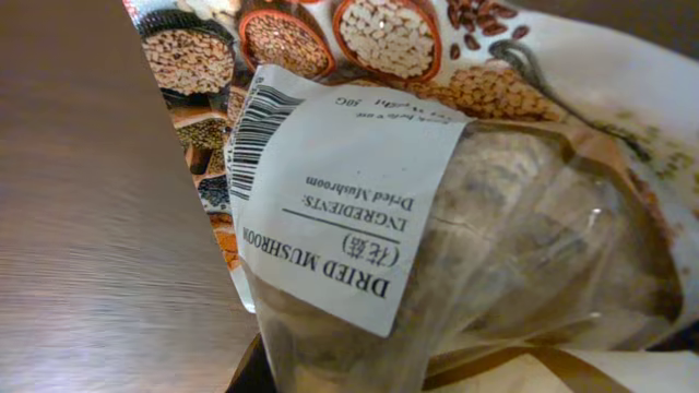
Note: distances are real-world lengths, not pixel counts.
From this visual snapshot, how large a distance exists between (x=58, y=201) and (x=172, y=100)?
2.22 inches

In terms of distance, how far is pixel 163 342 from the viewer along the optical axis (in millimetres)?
143

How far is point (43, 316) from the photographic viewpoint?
0.444ft

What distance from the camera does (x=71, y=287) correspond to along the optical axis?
0.442 feet

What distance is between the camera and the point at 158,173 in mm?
130

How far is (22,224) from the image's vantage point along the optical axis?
0.128 metres

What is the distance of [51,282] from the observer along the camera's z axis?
133mm

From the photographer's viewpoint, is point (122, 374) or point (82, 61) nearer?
point (82, 61)

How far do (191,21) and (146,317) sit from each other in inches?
4.43

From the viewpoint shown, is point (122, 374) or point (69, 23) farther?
point (122, 374)

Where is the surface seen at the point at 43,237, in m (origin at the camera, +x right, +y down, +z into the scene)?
(-0.114, 0.015, 0.130)

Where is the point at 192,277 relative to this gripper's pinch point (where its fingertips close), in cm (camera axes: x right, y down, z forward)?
(-6.1, -0.2, 4.4)

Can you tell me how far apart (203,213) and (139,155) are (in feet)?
0.101

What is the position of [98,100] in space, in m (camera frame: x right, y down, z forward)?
(-0.089, -0.034, 0.124)

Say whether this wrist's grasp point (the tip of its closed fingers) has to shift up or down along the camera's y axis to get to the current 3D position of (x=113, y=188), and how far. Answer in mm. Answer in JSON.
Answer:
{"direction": "up", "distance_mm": 37}

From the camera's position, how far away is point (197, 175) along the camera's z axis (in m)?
0.131

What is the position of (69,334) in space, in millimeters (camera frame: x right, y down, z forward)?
(-110, 54, 138)

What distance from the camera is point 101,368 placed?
0.464 ft

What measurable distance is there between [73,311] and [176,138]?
80 mm

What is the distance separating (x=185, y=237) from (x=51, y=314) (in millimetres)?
60

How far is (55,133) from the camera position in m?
0.124

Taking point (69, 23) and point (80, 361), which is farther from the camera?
point (80, 361)

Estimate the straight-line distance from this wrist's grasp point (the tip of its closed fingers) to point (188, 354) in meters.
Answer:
0.088
